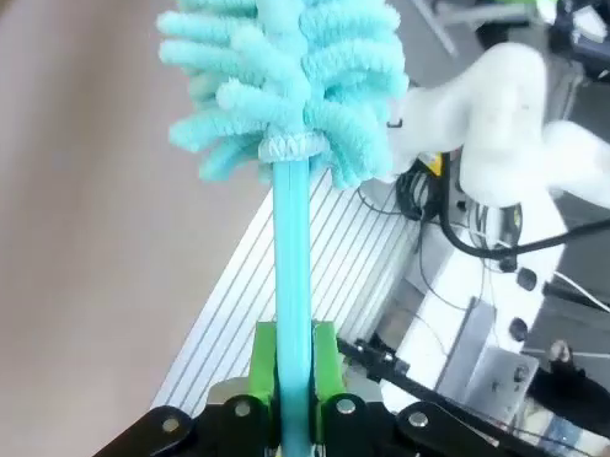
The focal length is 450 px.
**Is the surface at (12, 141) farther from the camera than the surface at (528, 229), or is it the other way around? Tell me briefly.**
Probably the surface at (528, 229).

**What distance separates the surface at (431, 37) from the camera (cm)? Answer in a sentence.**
It's about 199.8 centimetres away.

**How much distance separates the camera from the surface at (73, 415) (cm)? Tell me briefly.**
Roughly 52.8 centimetres from the viewpoint.

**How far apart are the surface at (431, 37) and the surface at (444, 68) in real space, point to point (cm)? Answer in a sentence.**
It comes to 17.2 centimetres.

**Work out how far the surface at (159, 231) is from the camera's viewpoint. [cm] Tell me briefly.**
56.5 centimetres from the camera.

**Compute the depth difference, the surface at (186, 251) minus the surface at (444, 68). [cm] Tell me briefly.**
-148.2 centimetres.

